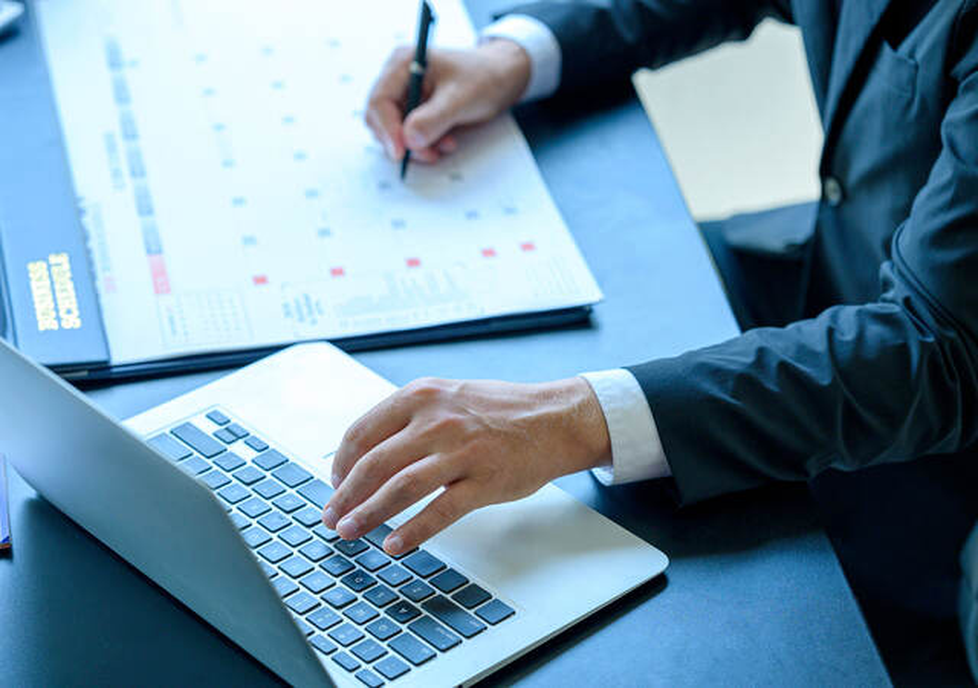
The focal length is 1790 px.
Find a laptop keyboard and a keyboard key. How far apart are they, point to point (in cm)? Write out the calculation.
Laptop keyboard: pixel (329, 566), depth ≈ 113.5 cm
Keyboard key: pixel (454, 616), depth ≈ 110.2 cm
Difference across the image ≈ 8.4 cm
Depth difference = 113.5 - 110.2 = 3.3 cm
Straight-line distance = sqrt(difference across the image^2 + depth difference^2) = sqrt(8.4^2 + 3.3^2) = 9.0 cm
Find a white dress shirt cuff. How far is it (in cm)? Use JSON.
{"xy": [628, 430], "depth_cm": 121.5}
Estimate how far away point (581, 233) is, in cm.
148.2
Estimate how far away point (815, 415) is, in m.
1.244
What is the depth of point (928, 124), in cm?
140.5
